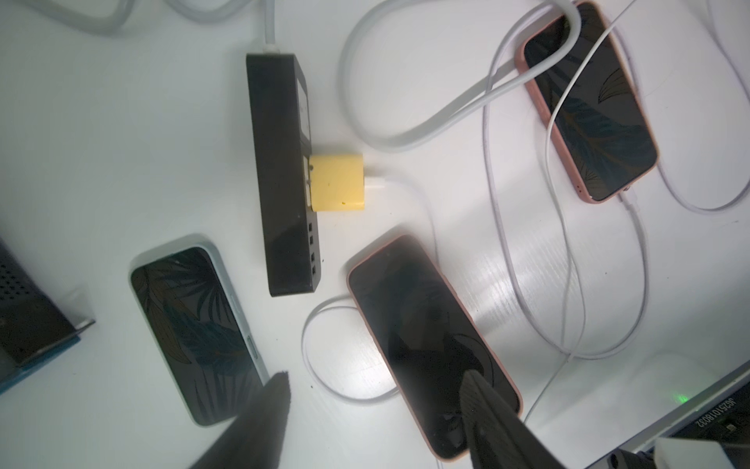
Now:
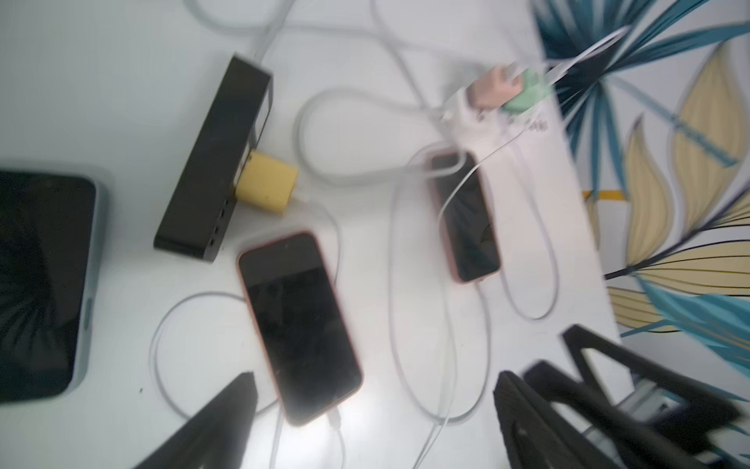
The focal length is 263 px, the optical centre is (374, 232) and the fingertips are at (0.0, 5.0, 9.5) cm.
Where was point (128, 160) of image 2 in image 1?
[214, 214]
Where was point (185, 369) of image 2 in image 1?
[333, 366]
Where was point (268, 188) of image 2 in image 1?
[341, 194]
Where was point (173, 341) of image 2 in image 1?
[316, 349]
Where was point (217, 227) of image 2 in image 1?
[312, 254]
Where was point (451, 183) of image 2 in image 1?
[562, 74]
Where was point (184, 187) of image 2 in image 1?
[270, 234]
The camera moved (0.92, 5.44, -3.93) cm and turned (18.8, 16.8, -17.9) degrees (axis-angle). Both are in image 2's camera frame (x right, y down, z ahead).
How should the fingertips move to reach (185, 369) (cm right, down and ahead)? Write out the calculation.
In image 1: (333, 366)
Lens distortion: small
With the camera's turn undone = (333, 366) rotated by (-18.8, -16.8, 17.9) degrees = (145, 489)
Disparity in y = 489 - 369 = 120 px
Pixels from centre = 489 - 232 = 257 px
Depth = (focal length * move down - pixels from centre * move ahead) / disparity = (263 * 5.44 - 257 * (-3.93)) / 120 = (1430.72 - (-1010.01)) / 120 = 2440.73 / 120 = 20.3 cm
Right of the camera: about -14.7 cm
Down from the camera: about 9.9 cm
From the fingertips = (right, down, depth) - fingertips = (-14.7, 9.9, 20.3) - (0.0, 5.0, 9.5) = (-14.7, 4.9, 10.8) cm
Would closing now pinch that exact spot? no
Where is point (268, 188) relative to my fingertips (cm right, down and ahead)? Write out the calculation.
In image 1: (341, 194)
Lens distortion: small
With the camera's turn undone = (341, 194) rotated by (-18.8, -16.8, 17.9) degrees = (259, 259)
Disparity in y = 259 - 188 = 71 px
Pixels from centre = 259 - 232 = 27 px
Depth = (focal length * move down - pixels from centre * move ahead) / disparity = (263 * 5.44 - 27 * (-3.93)) / 71 = (1430.72 - (-106.11)) / 71 = 1536.83 / 71 = 21.6 cm
Right of the camera: about -8.7 cm
Down from the camera: about -3.4 cm
From the fingertips = (right, down, depth) - fingertips = (-8.7, -3.4, 21.6) - (0.0, 5.0, 9.5) = (-8.7, -8.4, 12.1) cm
Would closing now pinch that exact spot? no
